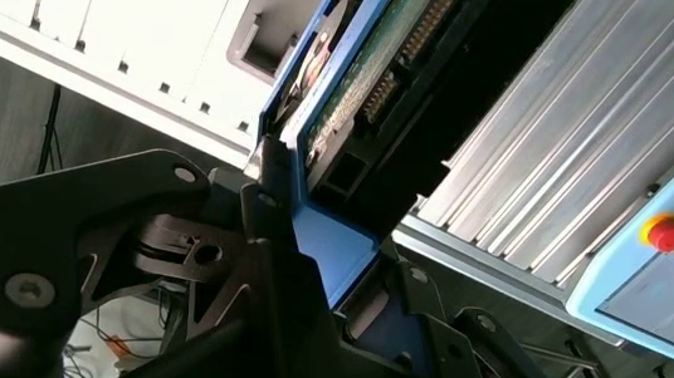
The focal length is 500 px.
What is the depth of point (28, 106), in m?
1.283
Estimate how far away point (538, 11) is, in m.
0.101
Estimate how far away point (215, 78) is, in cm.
44.9
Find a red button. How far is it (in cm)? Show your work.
Position in the image: (665, 236)
Endpoints: (665, 220), (665, 251)
Apparent span = 251 − 220 = 31 px
Real span ≈ 3.0 cm
Distance from the camera = focal length × real span / apparent span = 500 × 3.0 / 31 = 48.4 cm
